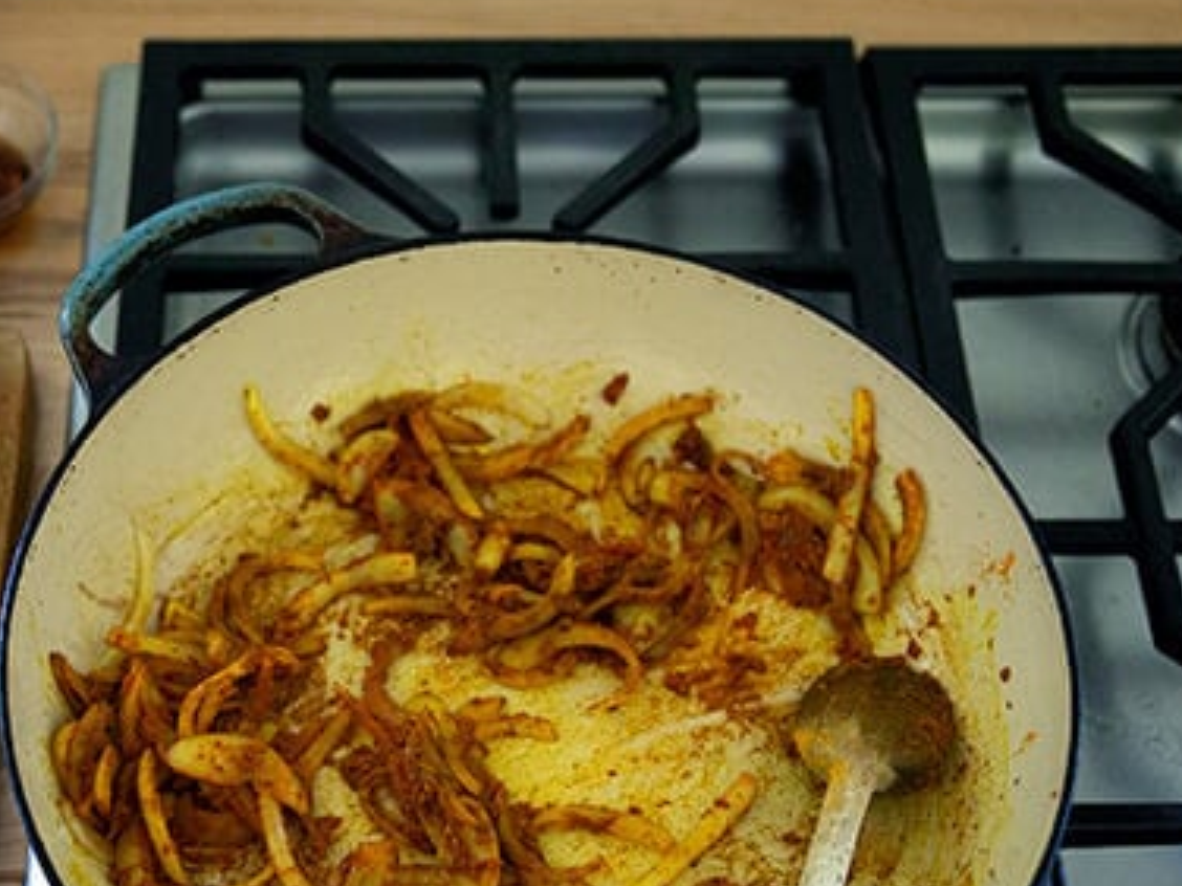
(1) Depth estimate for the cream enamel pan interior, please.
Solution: I'd say 44.2 inches.
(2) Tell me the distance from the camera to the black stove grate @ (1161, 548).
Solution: Approximately 41.5 inches.
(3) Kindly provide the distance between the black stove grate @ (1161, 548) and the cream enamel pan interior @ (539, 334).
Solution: Best guess: 9.0 inches.
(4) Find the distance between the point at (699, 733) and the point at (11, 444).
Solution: About 10.3 inches apart.
